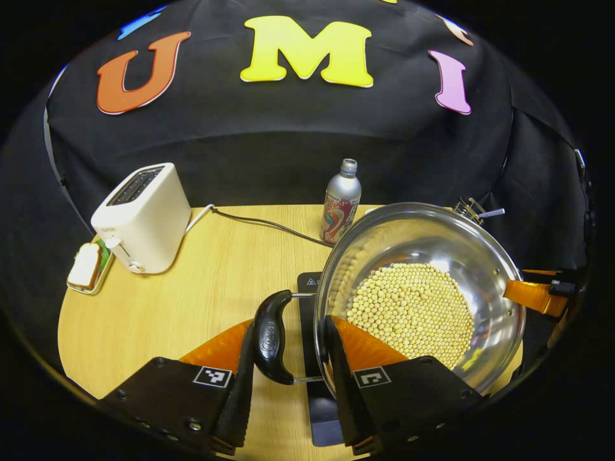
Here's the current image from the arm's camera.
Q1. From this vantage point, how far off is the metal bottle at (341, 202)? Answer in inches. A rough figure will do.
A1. The camera is 13 in from the metal bottle at (341, 202).

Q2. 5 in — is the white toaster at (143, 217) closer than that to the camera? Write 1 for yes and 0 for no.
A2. 0

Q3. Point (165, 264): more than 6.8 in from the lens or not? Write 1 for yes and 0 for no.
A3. 1

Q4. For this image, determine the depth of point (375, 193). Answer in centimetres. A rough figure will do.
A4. Estimated at 60 cm.

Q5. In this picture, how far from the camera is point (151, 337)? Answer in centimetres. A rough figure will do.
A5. Close to 22 cm.

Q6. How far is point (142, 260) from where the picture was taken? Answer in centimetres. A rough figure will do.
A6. 28 cm from the camera.

